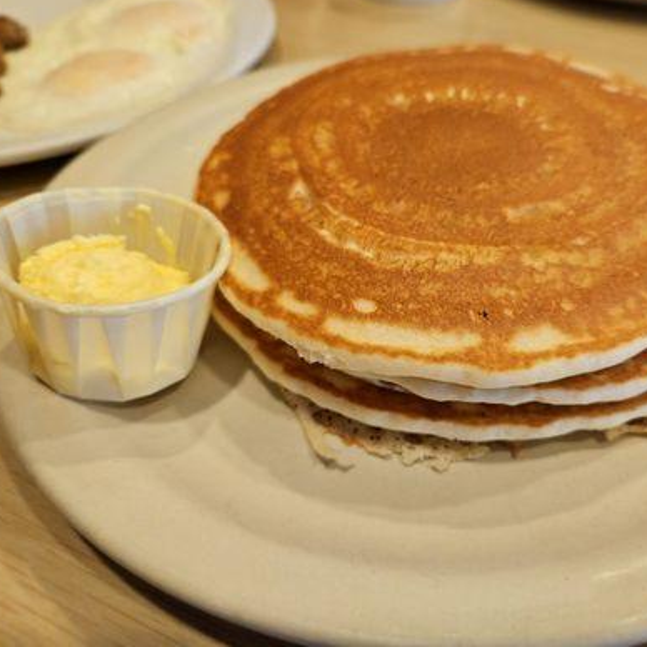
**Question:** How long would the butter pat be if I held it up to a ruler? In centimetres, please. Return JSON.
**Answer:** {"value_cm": 4.2}

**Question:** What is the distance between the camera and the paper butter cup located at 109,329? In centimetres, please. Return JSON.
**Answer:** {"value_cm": 30.4}

